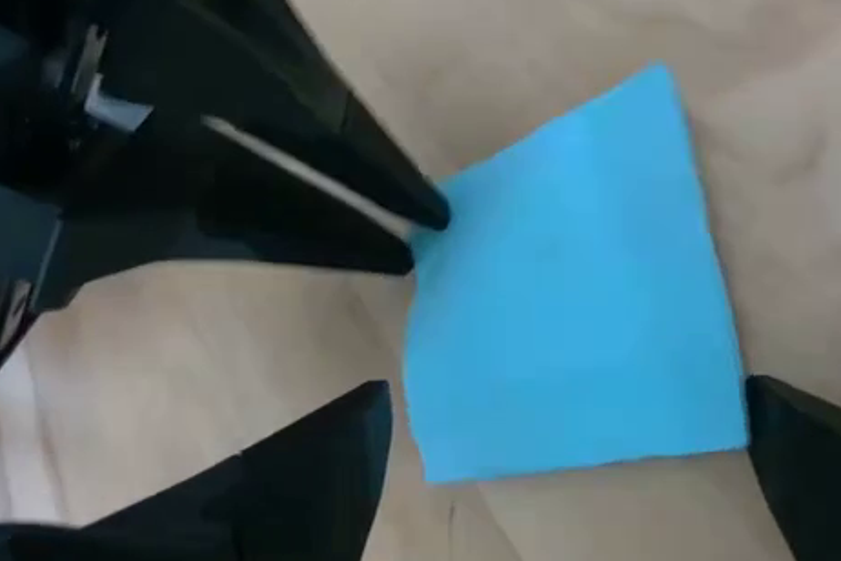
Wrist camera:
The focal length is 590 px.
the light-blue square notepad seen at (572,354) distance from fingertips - 1.3 centimetres
